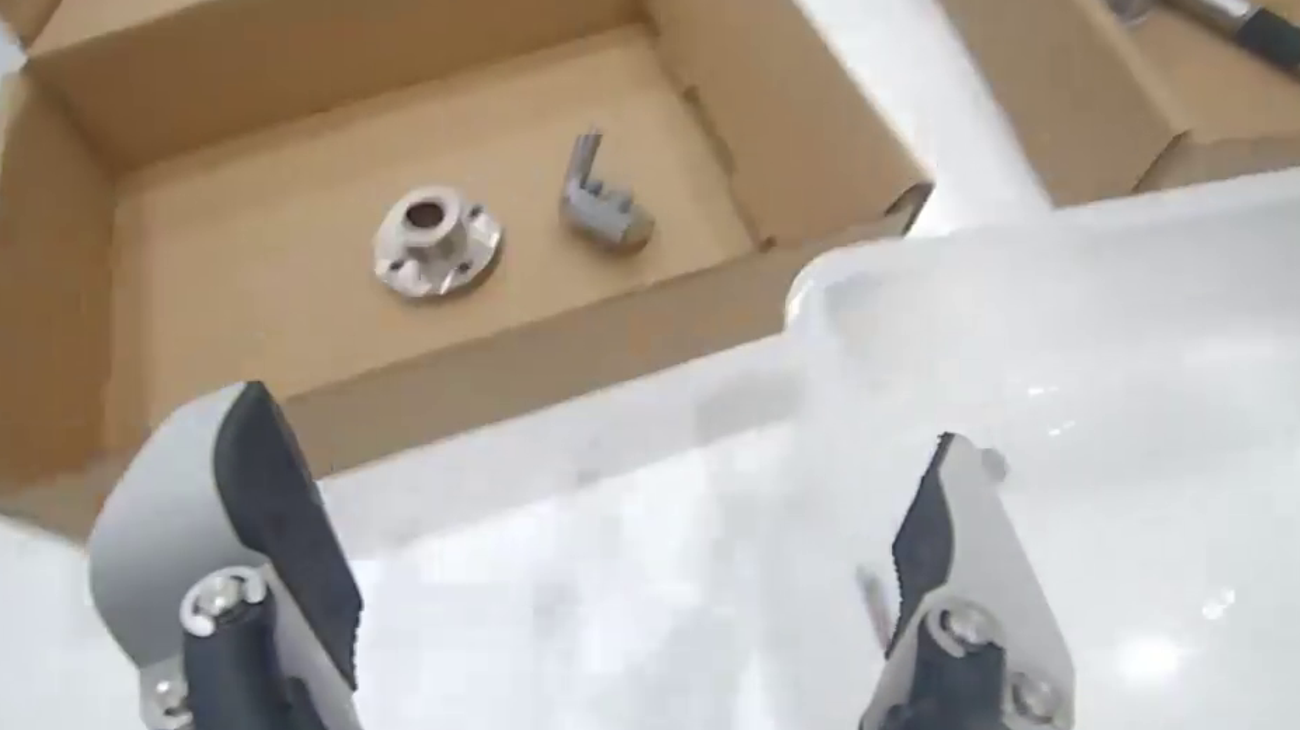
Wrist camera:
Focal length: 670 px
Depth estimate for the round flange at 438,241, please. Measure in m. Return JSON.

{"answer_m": 0.272}

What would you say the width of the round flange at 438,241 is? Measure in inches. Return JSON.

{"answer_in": 1.9}

